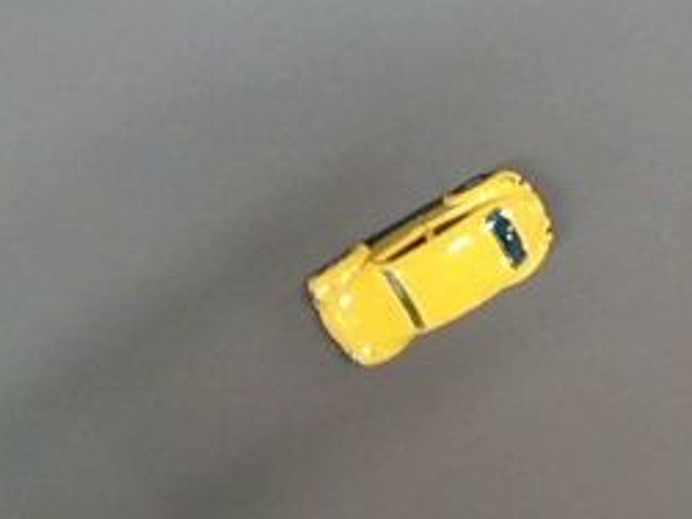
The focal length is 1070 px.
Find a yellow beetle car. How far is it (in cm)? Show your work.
Position in the image: (461, 249)
Edge pixels: (326, 330), (542, 201)
Size in pixels = sqrt((542 - 326)^2 + (330 - 201)^2) = 252 px
Physical size: about 10.8 cm
Distance = focal length * physical size / size in pixels = 1070 * 10.8 / 252 = 45.9 cm
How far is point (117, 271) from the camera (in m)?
0.458
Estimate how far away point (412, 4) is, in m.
0.452
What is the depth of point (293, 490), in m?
0.491
